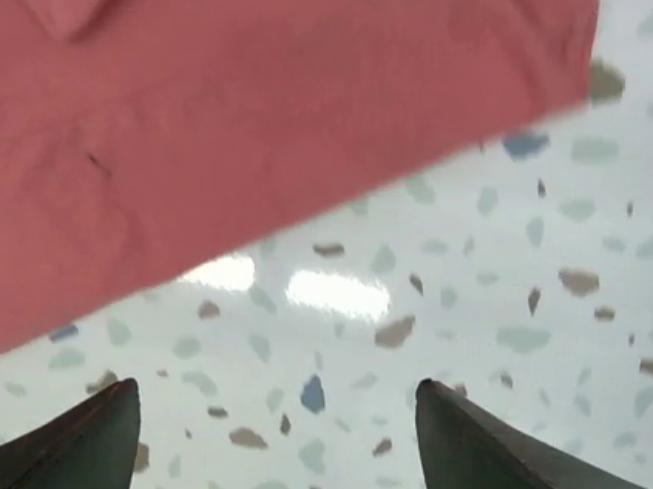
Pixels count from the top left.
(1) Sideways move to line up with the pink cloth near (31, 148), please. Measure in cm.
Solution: left by 10.8
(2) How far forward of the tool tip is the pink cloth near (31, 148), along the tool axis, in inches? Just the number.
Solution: 5.6
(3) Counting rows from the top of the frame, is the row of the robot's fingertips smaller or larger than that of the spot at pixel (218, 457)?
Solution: smaller
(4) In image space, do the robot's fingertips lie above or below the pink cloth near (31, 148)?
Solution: below
